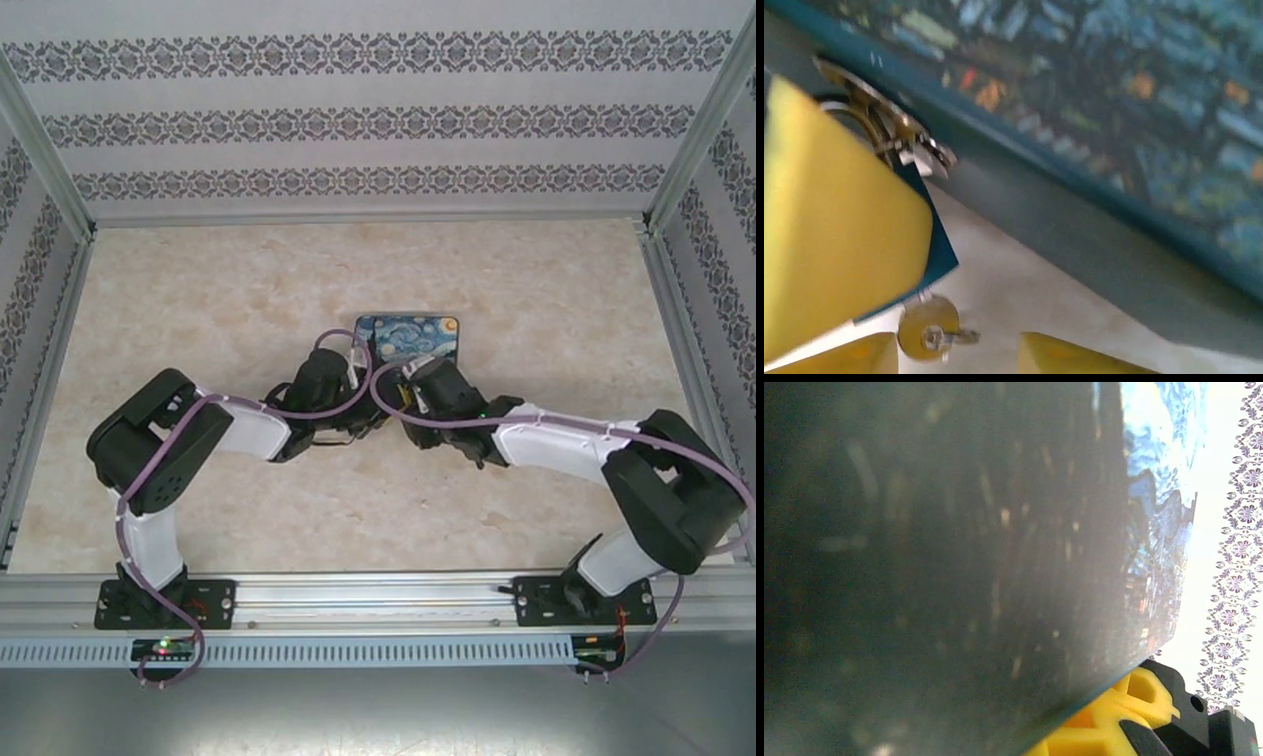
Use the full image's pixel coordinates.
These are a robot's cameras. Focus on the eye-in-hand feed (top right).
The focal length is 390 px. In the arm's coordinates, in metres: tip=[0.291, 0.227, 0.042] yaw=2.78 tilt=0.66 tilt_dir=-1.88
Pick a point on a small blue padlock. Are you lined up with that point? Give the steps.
Small blue padlock: at (939, 250)
Spot straight below the gripper: (961, 334)
Offset right in the picture ≈ -0.003 m
Offset up in the picture ≈ 0.022 m
Picture right, in the arm's axes = (cos(yaw), sin(yaw)) = (cos(2.78), sin(2.78)) = (-0.935, 0.354)
Picture up, in the arm's axes = (-sin(yaw), cos(yaw)) = (-0.354, -0.935)
Move = offset right × picture right + offset up × picture up = -0.003 × (-0.935, 0.354) + 0.022 × (-0.354, -0.935) = (-0.005, -0.022) m
New position = tip + move = (0.291, 0.227) + (-0.005, -0.022) = (0.286, 0.205) m
Length of the move = √((-0.005)² + (-0.022)²) = 0.023 m
Lined up (within 0.02 m)? 0.023 ≥ 0.02, so no
